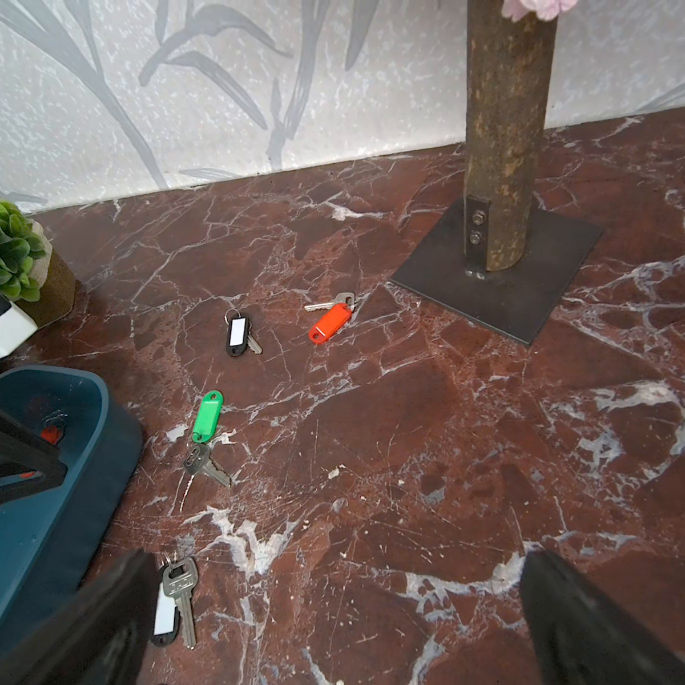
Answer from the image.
the green-tagged key seen at 211,403 left-right relation to gripper: left
estimated depth of the green-tagged key seen at 211,403: 14.2 in
